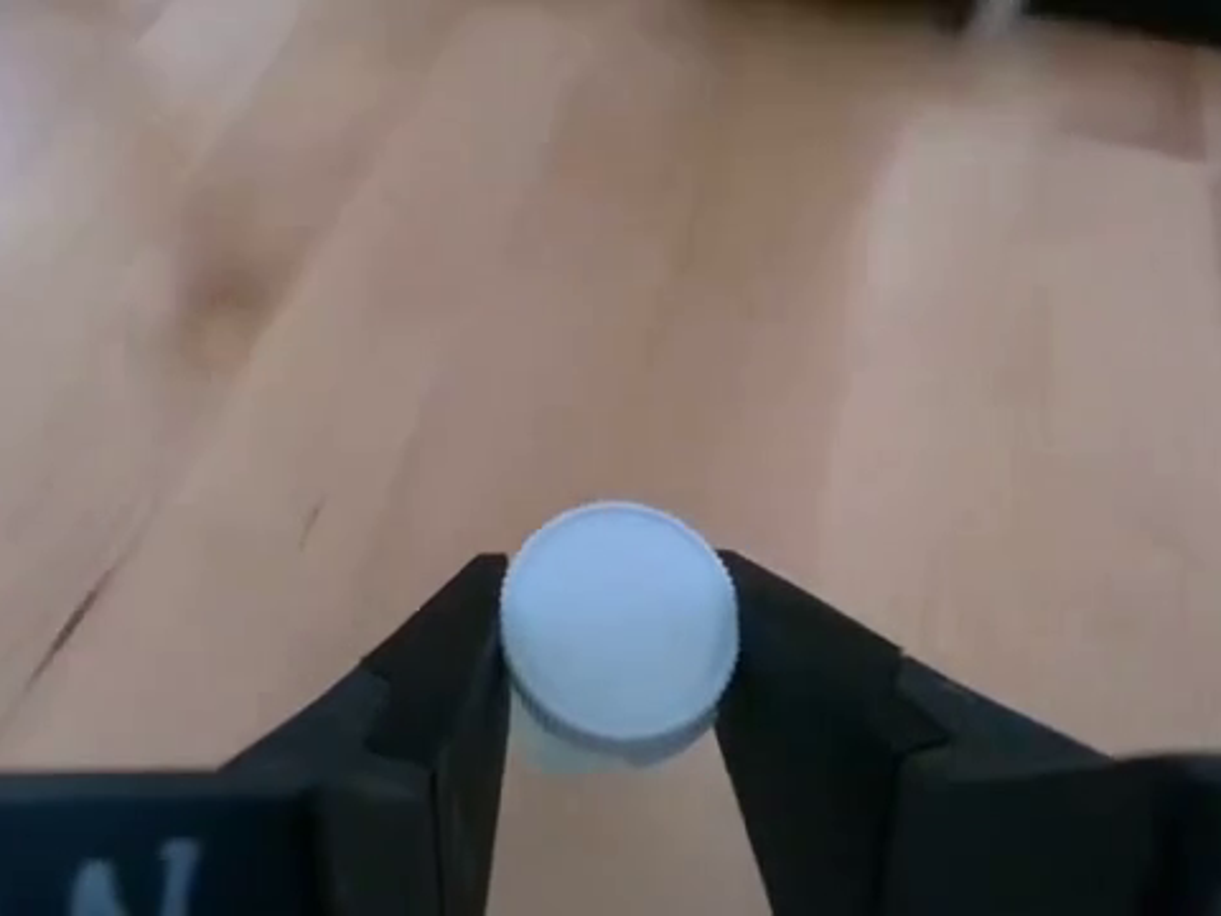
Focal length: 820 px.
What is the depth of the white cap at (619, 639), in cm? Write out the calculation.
Physical size ≈ 2.8 cm
Endpoints: (619, 502), (619, 759)
Size in pixels = 759 − 502 = 257 px
Depth = focal length × physical size / size in pixels = 820 × 2.8 / 257 = 8.9 cm
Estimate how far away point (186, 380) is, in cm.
20.1
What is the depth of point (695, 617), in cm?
9.0
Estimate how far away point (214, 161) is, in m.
0.24
